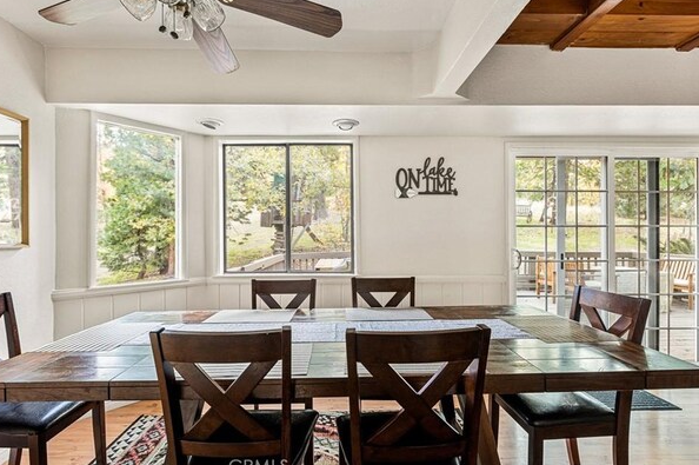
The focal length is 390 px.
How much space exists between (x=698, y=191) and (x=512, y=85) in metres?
2.60

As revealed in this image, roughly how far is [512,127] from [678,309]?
2.45 m

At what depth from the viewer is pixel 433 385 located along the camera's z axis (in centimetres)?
131

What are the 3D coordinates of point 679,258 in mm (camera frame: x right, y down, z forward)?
(3154, 246, 3838)

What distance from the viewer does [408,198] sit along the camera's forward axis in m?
3.64

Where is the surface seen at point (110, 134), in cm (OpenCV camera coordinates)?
(-187, -76, 303)

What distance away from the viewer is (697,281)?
151 inches

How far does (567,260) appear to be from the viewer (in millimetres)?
3750

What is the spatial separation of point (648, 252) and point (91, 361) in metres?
4.51

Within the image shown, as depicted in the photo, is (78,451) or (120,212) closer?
(78,451)

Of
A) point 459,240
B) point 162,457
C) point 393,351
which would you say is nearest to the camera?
point 393,351

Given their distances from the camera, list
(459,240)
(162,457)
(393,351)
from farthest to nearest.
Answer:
1. (459,240)
2. (162,457)
3. (393,351)

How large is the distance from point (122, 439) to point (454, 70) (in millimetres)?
2984

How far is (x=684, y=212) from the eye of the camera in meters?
3.84

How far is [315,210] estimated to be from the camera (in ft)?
12.2

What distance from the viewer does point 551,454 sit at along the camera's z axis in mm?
2352

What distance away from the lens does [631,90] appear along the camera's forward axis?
265 centimetres

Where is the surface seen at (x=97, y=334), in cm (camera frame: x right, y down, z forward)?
(-123, 50, 191)

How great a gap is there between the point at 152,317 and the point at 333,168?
2.05 meters

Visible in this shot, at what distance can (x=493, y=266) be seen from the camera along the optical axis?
368cm

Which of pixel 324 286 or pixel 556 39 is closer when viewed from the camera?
pixel 556 39

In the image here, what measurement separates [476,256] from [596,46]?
185cm
